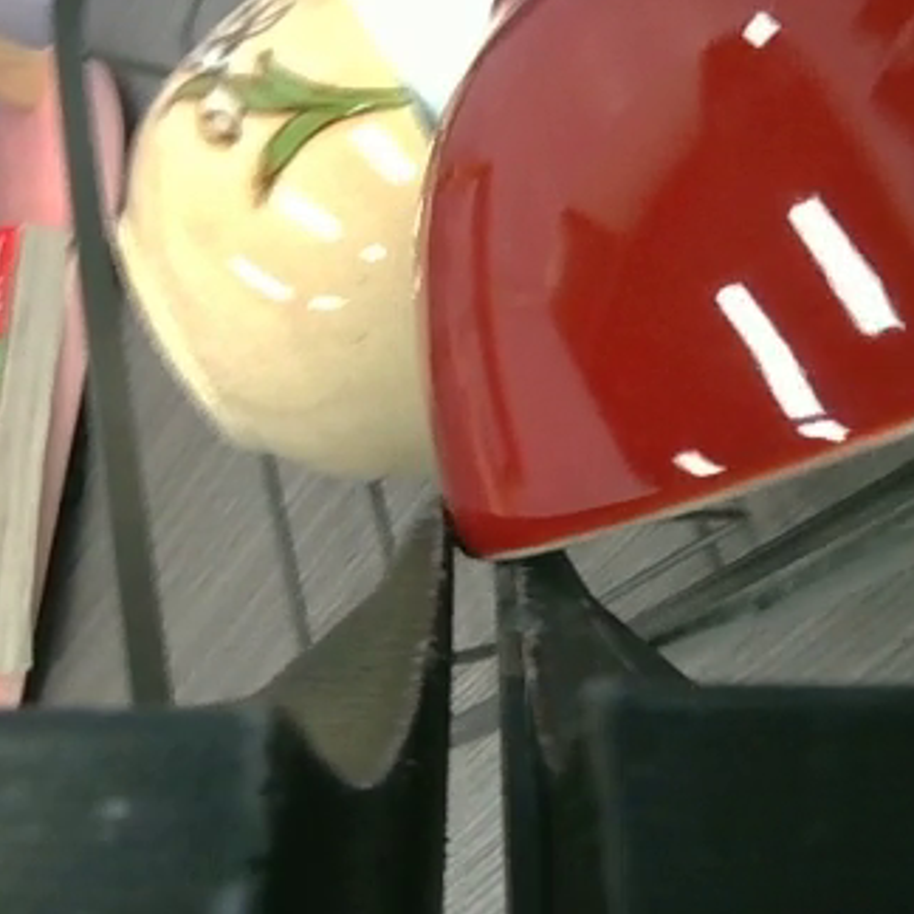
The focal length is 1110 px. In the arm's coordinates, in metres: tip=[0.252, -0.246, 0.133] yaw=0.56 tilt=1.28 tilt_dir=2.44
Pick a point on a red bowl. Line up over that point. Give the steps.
Red bowl: pixel (870, 122)
Spot straight below the gripper: (893, 587)
Offset right in the picture ~ 0.067 m (measured parallel to the ground, though from here the point appears left of the landing spot)
Offset up in the picture ~ 0.028 m
Picture right, in the arm's axes = (cos(yaw), sin(yaw)) = (cos(0.56), sin(0.56)) = (0.847, 0.531)
Picture up, in the arm's axes = (-sin(yaw), cos(yaw)) = (-0.531, 0.847)
Move = offset right * picture right + offset up * picture up = 0.067 * (0.847, 0.531) + 0.028 * (-0.531, 0.847) = (0.042, 0.059) m
Target = tip + move = (0.252, -0.246) + (0.042, 0.059) = (0.294, -0.187) m
Length of the move = sqrt(0.042**2 + 0.059**2) = 0.072 m
Lined up already (within 0.02 m)? 0.072 >= 0.02, so no
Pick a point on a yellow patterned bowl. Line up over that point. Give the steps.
Yellow patterned bowl: pixel (280, 150)
Spot straight below the gripper: (893, 587)
Offset right in the picture ~ -0.047 m
Offset up in the picture ~ 0.072 m
Picture right, in the arm's axes = (cos(yaw), sin(yaw)) = (cos(0.56), sin(0.56)) = (0.847, 0.531)
Picture up, in the arm's axes = (-sin(yaw), cos(yaw)) = (-0.531, 0.847)
Move = offset right * picture right + offset up * picture up = -0.047 * (0.847, 0.531) + 0.072 * (-0.531, 0.847) = (-0.078, 0.036) m
Target = tip + move = (0.252, -0.246) + (-0.078, 0.036) = (0.174, -0.210) m
Length of the move = sqrt((-0.078)**2 + 0.036**2) = 0.086 m
Lined up already (within 0.02 m)? 0.086 >= 0.02, so no
